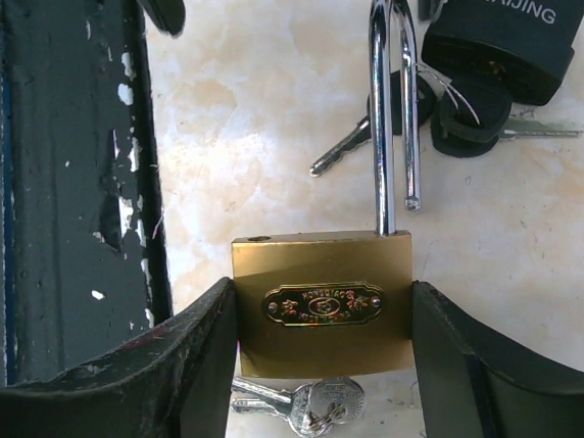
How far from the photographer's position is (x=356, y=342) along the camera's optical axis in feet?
0.446

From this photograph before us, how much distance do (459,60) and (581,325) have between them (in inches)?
4.53

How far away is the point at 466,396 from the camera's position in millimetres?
78

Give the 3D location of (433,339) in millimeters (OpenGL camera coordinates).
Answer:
(35, -30, -107)

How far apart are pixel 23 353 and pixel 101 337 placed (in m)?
0.034

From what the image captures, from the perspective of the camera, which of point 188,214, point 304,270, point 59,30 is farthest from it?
point 59,30

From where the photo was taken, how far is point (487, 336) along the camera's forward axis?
90 mm

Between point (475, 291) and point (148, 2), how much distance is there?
0.147m

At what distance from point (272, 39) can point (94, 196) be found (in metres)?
0.110

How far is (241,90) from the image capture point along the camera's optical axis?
0.211m

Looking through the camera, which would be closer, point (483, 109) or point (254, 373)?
point (254, 373)

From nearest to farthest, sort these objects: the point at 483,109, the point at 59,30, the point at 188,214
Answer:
1. the point at 483,109
2. the point at 188,214
3. the point at 59,30

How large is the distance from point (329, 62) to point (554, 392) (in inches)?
7.12

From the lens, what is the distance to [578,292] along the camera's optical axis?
15.9 cm

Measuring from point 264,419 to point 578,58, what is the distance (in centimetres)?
20.2

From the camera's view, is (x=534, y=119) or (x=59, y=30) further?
(x=59, y=30)

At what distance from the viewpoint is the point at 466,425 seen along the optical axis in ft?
0.258

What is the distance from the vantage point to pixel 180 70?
22.0cm

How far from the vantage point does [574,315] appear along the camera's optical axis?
0.517ft

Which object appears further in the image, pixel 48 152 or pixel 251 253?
pixel 48 152

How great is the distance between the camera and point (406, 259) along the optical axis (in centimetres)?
13.4

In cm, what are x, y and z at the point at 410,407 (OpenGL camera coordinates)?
(4.6, -7.3, -16.3)

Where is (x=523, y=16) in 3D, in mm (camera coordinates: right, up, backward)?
(89, 78, -162)
